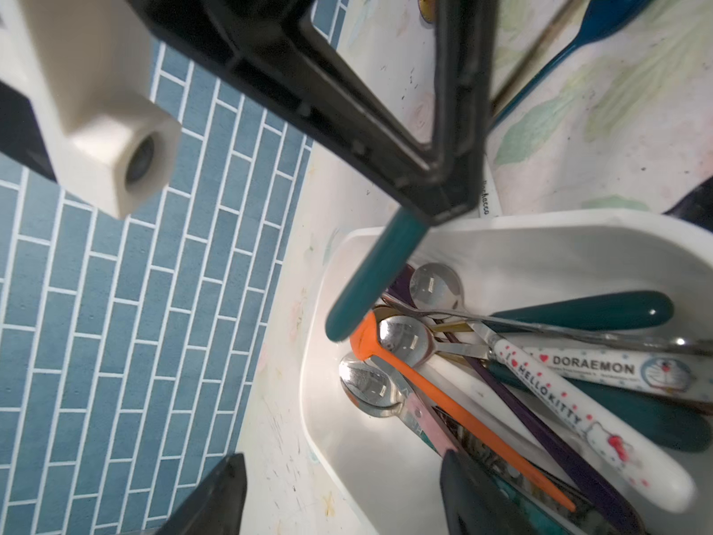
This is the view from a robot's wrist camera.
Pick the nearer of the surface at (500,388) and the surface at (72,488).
The surface at (500,388).
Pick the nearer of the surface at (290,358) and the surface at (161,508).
The surface at (290,358).
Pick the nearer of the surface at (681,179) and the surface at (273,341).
The surface at (681,179).
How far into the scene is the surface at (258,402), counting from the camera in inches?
Somewhere near 20.6 inches.
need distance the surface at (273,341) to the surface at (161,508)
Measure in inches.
Looks like 16.1 inches.
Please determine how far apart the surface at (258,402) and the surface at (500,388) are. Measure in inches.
Best guess: 18.5 inches.
